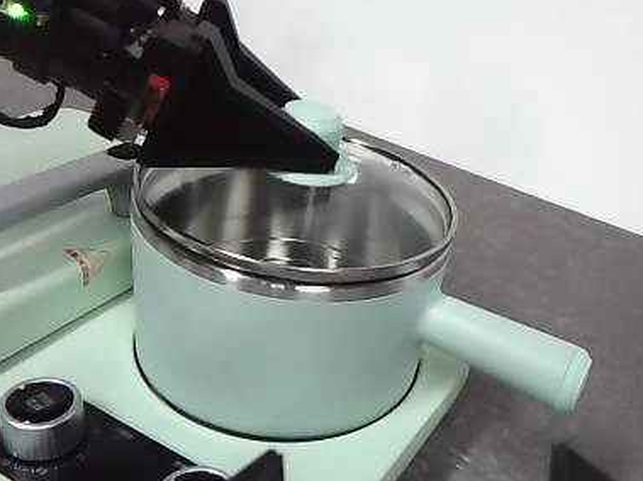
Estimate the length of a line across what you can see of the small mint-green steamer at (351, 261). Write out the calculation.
True size ~ 13.0 cm
Opposite edges: (340, 159), (370, 423)
Size in the image = sqrt((370 - 340)**2 + (423 - 159)**2) = 266 px
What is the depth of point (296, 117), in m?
0.347
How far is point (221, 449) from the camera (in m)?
0.352
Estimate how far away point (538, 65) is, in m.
0.722
